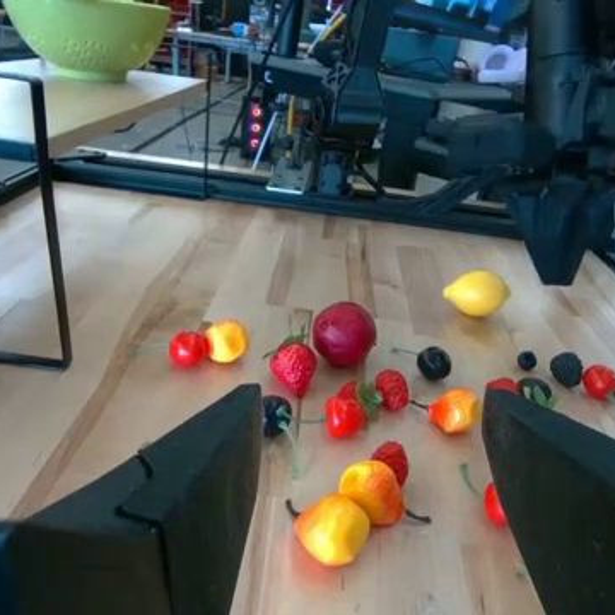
What depth would a depth sensor at the camera report for the yellow lemon located at (477, 294)? Report lengths in millimeters. Answer in a sentence.
It's 518 mm away.
For my lab report, what is the width of the yellow lemon located at (477, 294)? Report lengths in millimeters. Tell me briefly.
About 48 mm, judging by the image.
